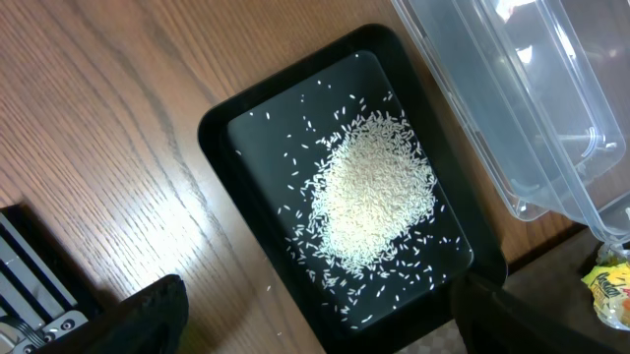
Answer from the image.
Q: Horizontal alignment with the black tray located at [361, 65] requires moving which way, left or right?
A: Hmm, right.
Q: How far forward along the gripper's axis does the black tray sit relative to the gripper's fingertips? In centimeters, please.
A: The black tray is 24.5 cm ahead.
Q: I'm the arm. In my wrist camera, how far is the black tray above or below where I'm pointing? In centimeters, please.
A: Looks like 3.5 cm up.
